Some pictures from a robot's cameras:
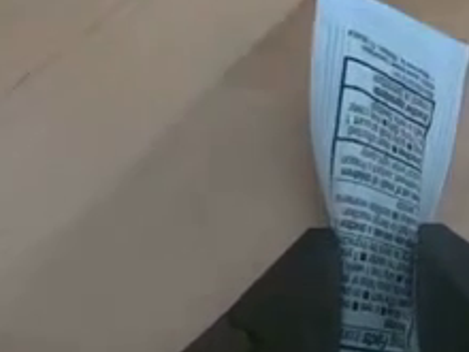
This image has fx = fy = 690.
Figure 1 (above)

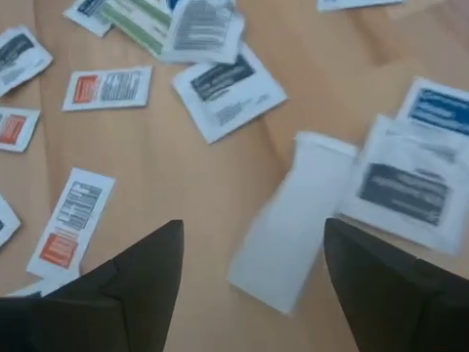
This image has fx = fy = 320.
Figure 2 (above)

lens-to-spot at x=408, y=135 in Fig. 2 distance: 160 millimetres
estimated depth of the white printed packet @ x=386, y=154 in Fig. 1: 115 millimetres
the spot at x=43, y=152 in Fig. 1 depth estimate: 125 millimetres
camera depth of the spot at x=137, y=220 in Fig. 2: 173 millimetres
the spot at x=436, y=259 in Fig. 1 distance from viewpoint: 89 millimetres
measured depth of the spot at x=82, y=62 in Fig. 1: 129 millimetres
